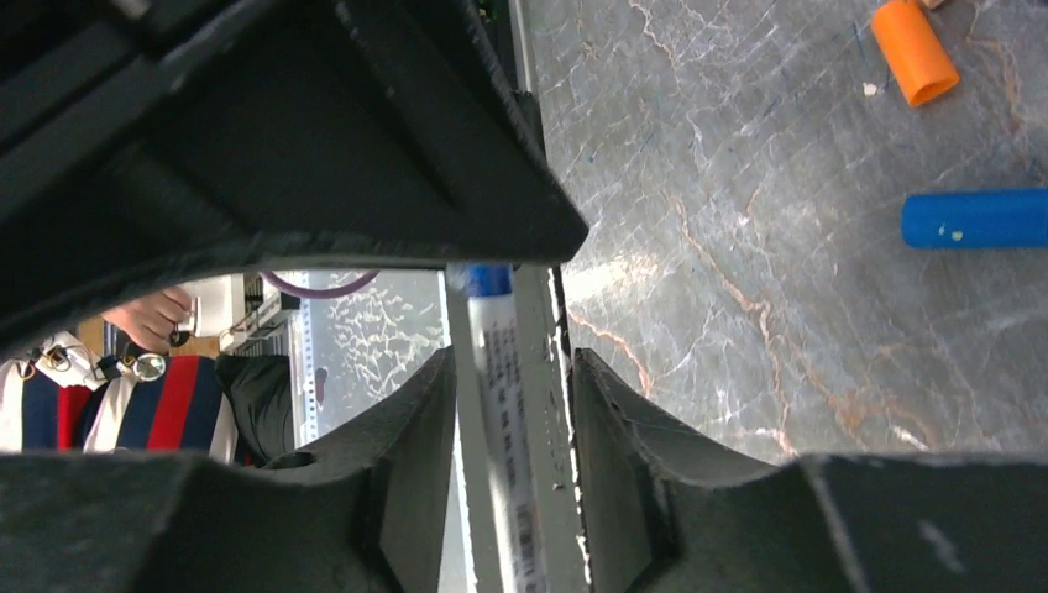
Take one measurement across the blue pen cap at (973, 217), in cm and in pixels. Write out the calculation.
Real span ≈ 1.5 cm
Edge pixels: (973, 192), (975, 248)
Span in pixels = √((975 - 973)² + (248 - 192)²) = 56 px
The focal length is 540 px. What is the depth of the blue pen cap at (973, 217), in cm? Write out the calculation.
Depth = focal length · real span / span in pixels = 540 · 1.5 / 56 = 14.5 cm
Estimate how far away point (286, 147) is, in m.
0.08
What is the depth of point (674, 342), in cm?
23.4
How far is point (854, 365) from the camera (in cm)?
17.6
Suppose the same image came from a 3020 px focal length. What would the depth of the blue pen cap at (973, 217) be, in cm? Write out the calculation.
Depth = focal length · real span / span in pixels = 3020 · 1.5 / 56 = 80.9 cm
